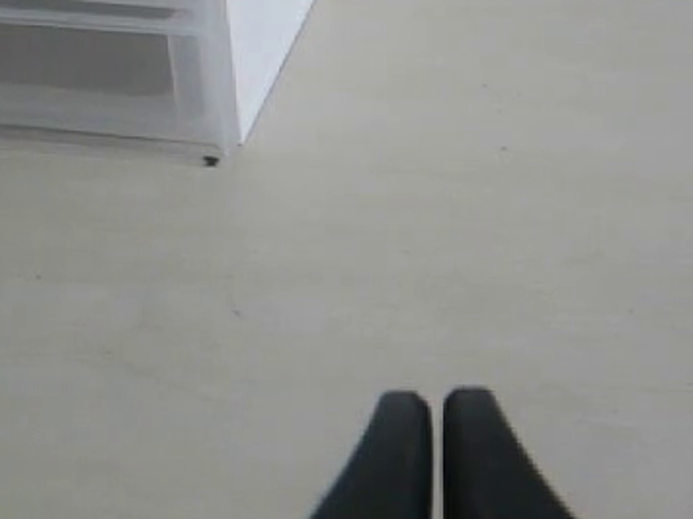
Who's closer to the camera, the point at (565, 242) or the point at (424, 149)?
point at (565, 242)
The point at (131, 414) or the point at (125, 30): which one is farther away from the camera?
point at (125, 30)
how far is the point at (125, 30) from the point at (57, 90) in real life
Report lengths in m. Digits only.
0.060
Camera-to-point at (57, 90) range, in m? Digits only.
0.499
